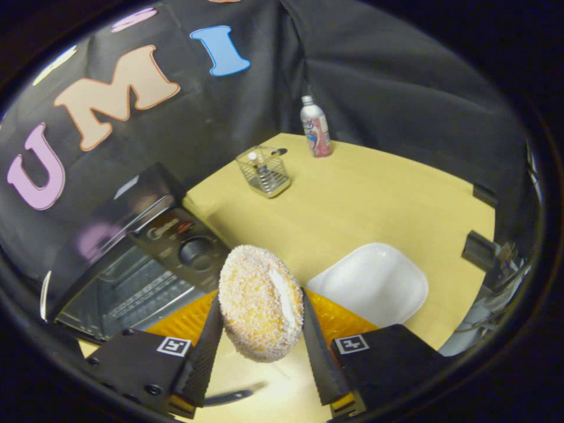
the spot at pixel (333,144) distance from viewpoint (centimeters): 54.9
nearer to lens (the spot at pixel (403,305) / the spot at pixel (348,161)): spot at pixel (403,305)
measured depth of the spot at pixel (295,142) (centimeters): 62.4
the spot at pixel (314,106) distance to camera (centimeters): 42.0
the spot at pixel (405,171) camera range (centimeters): 38.5
